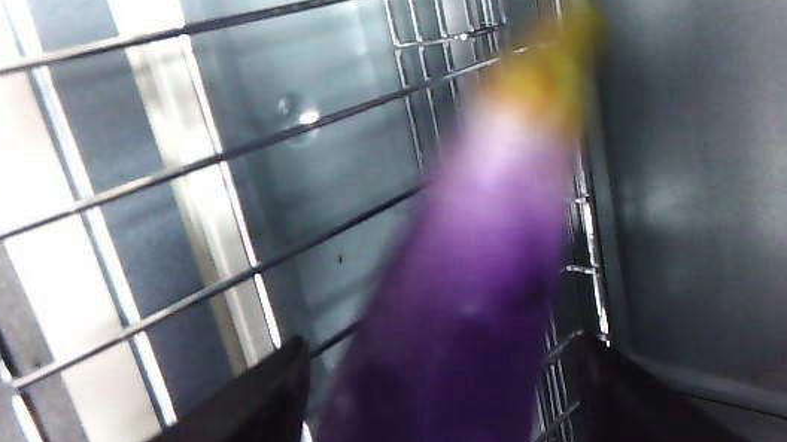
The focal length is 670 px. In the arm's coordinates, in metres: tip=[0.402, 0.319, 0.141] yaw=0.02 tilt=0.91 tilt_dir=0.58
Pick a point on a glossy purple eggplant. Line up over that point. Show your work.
Glossy purple eggplant: pixel (452, 362)
Where the gripper would land: (446, 357)
Offset right in the image ≈ -0.001 m
Offset up in the image ≈ -0.001 m
Image right, in the arm's axes = (cos(yaw), sin(yaw)) = (cos(0.02), sin(0.02)) = (1.000, 0.020)
Image up, in the arm's axes = (-sin(yaw), cos(yaw)) = (-0.020, 1.000)
Move = offset right * image right + offset up * image up = -0.001 * (1.000, 0.020) + (-0.001) * (-0.020, 1.000) = (-0.001, -0.001) m
Goal = tip + move = (0.402, 0.319) + (-0.001, -0.001) = (0.401, 0.318) m
Length of the move = sqrt((-0.001)^2 + (-0.001)^2) = 0.001 m
Lined up already (within 0.02 m)? 0.001 < 0.02, so yes
